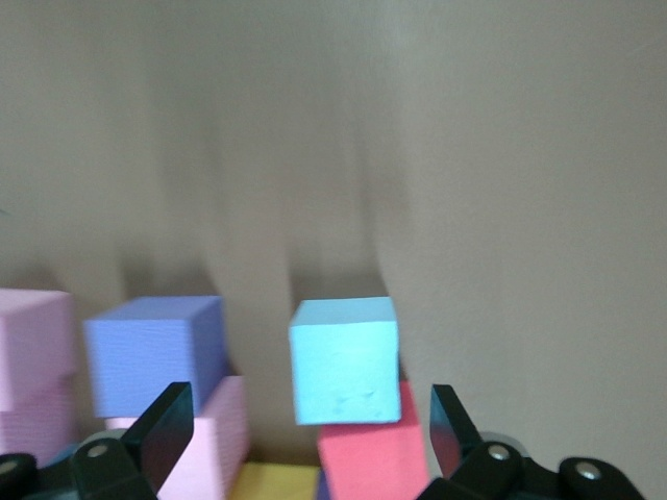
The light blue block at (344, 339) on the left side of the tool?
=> No.
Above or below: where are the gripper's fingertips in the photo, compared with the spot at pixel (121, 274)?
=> Below.
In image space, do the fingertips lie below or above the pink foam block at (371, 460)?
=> Above.
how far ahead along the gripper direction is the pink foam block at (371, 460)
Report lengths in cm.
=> 6.2 cm.
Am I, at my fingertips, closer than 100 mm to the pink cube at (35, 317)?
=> No.
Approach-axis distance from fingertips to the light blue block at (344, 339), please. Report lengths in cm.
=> 6.4 cm.
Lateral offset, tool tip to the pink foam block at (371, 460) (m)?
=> 0.030 m right.
